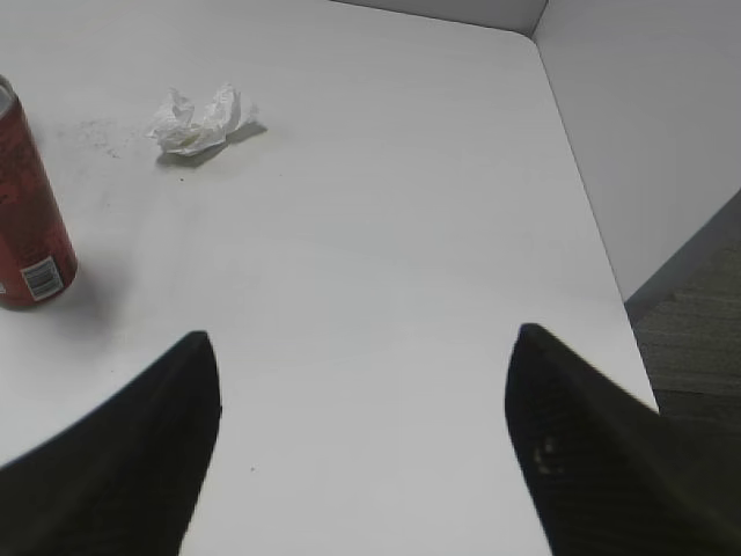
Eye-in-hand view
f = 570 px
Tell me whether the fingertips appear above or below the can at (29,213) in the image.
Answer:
below
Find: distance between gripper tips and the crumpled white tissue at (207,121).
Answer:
38.6 centimetres
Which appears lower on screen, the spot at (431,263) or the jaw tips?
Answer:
the jaw tips
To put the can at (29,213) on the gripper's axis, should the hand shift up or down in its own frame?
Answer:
down
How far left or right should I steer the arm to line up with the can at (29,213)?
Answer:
17.8 centimetres left
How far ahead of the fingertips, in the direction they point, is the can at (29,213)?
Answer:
19.6 centimetres
